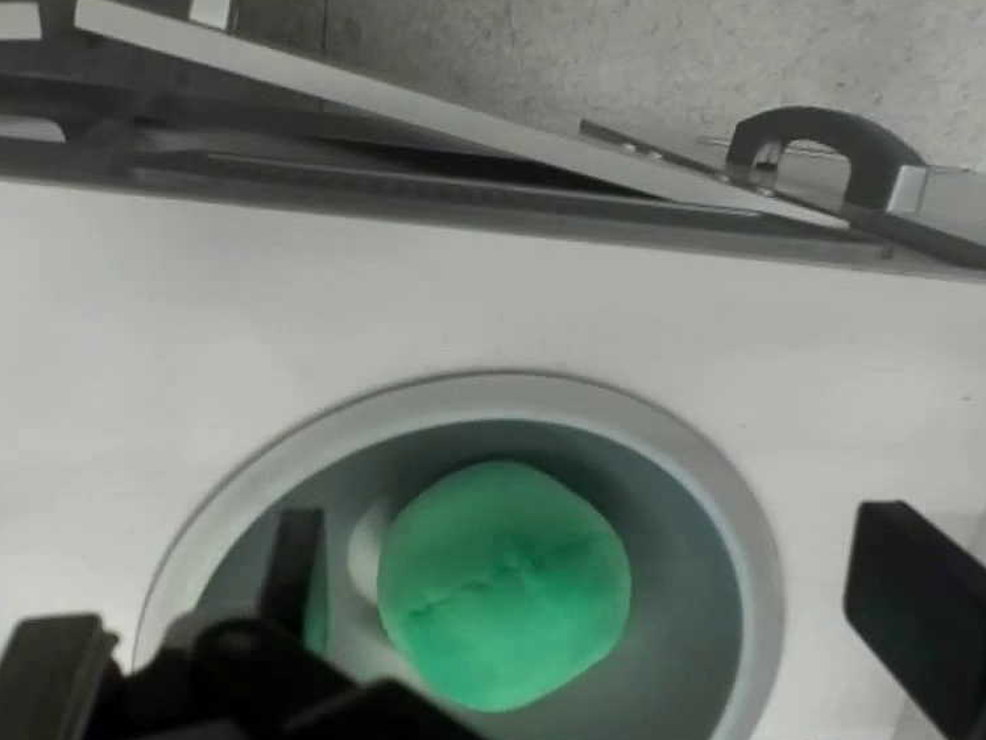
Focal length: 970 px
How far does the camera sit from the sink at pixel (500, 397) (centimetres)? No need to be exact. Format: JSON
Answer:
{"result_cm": 21}
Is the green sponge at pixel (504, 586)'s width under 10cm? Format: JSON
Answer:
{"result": true}
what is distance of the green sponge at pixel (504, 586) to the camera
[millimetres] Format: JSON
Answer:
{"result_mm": 209}
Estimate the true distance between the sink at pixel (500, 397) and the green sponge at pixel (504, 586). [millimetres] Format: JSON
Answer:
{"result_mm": 41}
